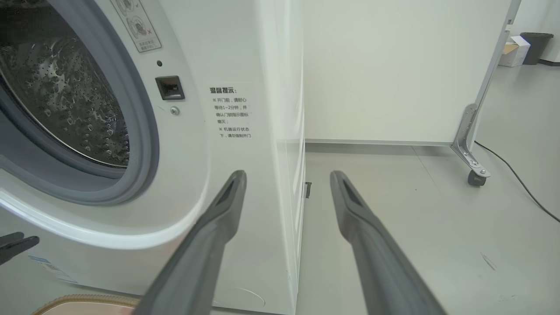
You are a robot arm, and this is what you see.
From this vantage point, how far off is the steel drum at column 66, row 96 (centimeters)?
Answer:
It's roughly 44.6 cm from the lens.
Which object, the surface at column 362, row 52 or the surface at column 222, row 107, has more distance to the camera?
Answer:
The surface at column 362, row 52 is the farther one.
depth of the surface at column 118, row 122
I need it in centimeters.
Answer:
Roughly 53.1 cm from the viewpoint.
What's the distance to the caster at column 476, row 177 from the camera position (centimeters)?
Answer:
Approximately 66.9 cm.
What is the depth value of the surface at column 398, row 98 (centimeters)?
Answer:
71.9 cm, roughly.
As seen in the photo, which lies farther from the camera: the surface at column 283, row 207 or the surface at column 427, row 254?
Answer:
It would be the surface at column 427, row 254.
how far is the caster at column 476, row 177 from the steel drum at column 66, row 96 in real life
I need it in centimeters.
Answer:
They're about 113.6 cm apart.
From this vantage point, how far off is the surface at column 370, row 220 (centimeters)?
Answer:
The surface at column 370, row 220 sits about 7.4 cm away.
